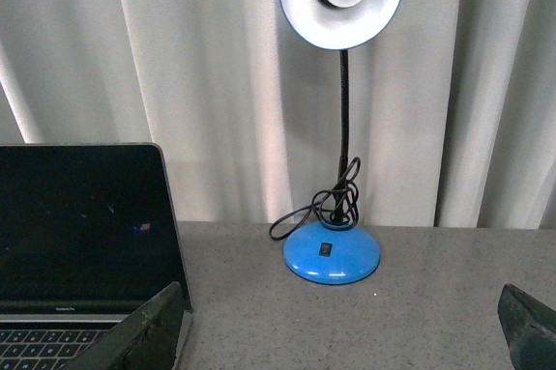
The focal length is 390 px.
* **side shift to align with the blue desk lamp (meters):** right by 0.025
* **the blue desk lamp depth (from camera) (meters):** 0.381
* **the blue desk lamp up/down offset (gripper frame) (meters):** up by 0.050
